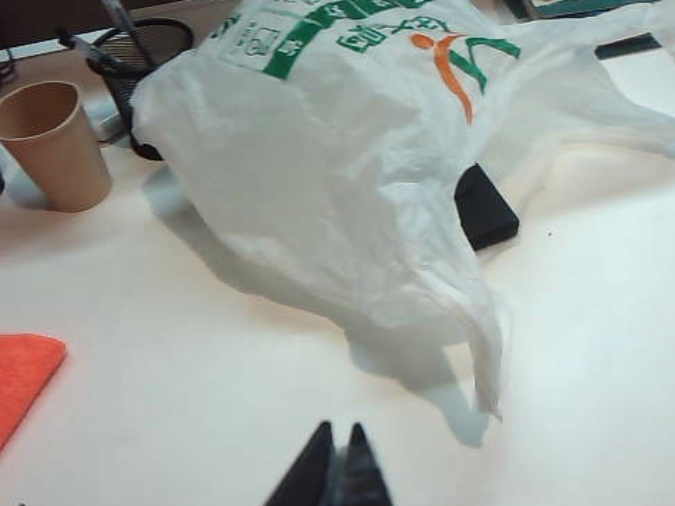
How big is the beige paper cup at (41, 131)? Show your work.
True size ≈ 11.0 cm
Edges: (24, 86), (70, 210)
Size in the image = √((70 − 24)² + (210 − 86)²) = 132 px
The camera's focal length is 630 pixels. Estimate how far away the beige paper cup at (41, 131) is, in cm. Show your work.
Depth = focal length × true size ÷ size in the image = 630 × 11.0 ÷ 132 = 52.5 cm
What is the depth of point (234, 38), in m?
0.447
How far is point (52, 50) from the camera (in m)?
0.739
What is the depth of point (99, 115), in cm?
63.2
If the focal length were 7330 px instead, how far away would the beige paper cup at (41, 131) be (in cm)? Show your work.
Depth = focal length × true size ÷ size in the image = 7330 × 11.0 ÷ 132 = 610.8 cm
